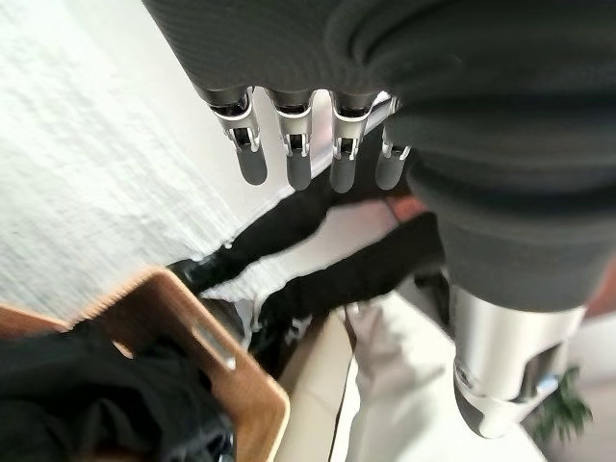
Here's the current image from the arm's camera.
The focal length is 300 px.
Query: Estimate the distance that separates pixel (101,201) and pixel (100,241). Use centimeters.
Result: Around 12.2 centimeters, point to point.
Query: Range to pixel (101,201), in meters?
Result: It's 0.790 meters away.
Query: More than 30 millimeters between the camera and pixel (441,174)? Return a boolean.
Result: True
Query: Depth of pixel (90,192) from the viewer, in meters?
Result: About 0.782 meters.
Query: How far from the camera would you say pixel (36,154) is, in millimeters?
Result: I'd estimate 736 millimeters.
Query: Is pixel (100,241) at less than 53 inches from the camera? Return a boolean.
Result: True
